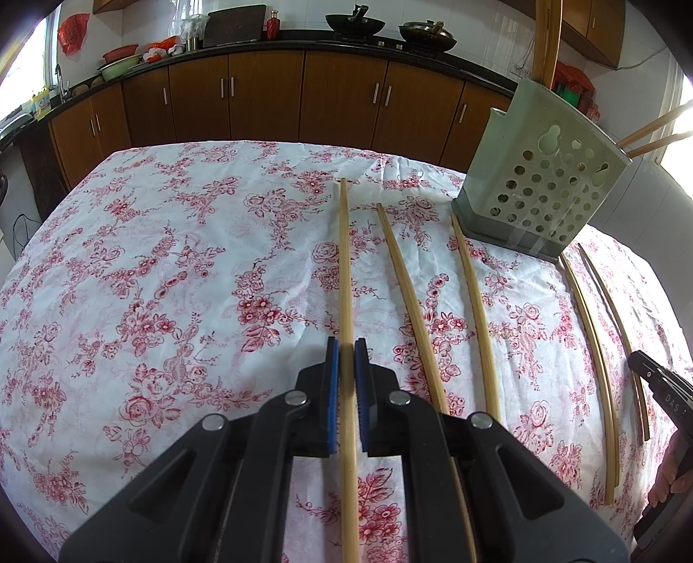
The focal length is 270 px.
Please compare the point at (217, 161) and the point at (255, 361) and say which is nearer to the camera.
Answer: The point at (255, 361).
which one is more distant the point at (182, 283) or the point at (310, 64)
Answer: The point at (310, 64).
whats closer to the camera the point at (161, 233) or the point at (271, 386)
Answer: The point at (271, 386).
Please report the distance between the lens and the point at (231, 205).
Answer: ~19.2cm.
Based on this photo, what's the distance between the point at (161, 233) and the point at (231, 205)?
Answer: ~6.1cm.
Work out how far the point at (271, 386) is from the point at (310, 64).
Answer: ~130.9cm.
